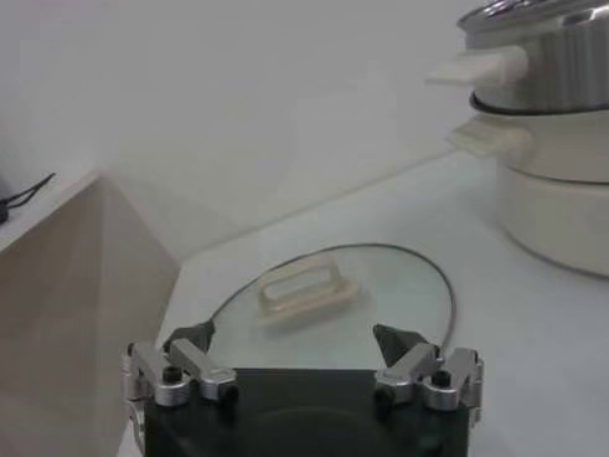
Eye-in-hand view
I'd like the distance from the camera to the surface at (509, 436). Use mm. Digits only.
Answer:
266
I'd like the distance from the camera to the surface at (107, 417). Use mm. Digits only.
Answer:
835
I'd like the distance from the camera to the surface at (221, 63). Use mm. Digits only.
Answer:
603
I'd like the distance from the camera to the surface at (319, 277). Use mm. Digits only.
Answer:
418
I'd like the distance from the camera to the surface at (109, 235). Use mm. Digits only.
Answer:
688
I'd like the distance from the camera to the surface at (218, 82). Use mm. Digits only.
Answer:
613
